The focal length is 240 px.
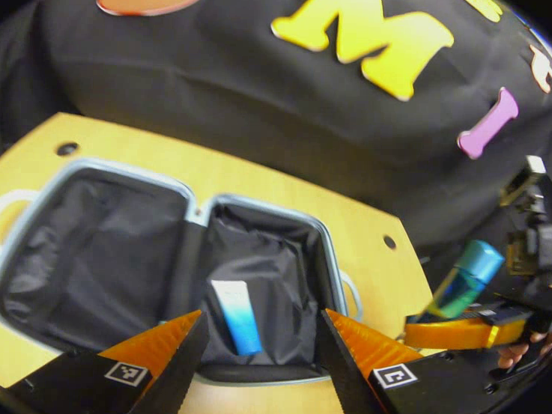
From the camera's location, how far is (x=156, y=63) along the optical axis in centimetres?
35.0

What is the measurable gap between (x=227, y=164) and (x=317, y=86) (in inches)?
11.34

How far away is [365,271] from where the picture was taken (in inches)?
19.57

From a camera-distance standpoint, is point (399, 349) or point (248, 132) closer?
point (399, 349)

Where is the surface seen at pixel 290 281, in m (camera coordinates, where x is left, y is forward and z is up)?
(-0.026, 0.391, -0.145)

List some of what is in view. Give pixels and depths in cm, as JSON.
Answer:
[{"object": "wooden table", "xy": [273, 178], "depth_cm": 58.2}]

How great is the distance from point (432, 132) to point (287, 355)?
2.138 ft

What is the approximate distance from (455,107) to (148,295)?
0.76 meters

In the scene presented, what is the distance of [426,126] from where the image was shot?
0.48 metres

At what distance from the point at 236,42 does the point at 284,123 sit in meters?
0.23

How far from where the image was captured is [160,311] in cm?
22.6

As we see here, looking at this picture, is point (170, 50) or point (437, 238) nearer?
point (170, 50)

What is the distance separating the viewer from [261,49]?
1.167 ft

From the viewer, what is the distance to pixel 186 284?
25.0cm

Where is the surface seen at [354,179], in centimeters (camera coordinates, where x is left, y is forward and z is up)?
(-21.8, 63.1, 8.9)

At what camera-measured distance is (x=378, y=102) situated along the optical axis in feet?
1.46

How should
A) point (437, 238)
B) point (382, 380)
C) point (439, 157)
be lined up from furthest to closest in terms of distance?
point (437, 238), point (439, 157), point (382, 380)

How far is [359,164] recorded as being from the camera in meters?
0.59
